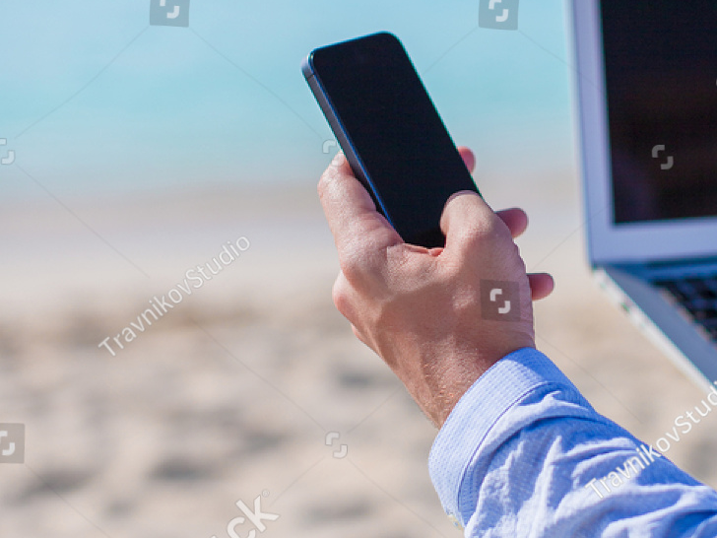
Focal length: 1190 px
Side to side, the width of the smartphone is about 5.5 centimeters.
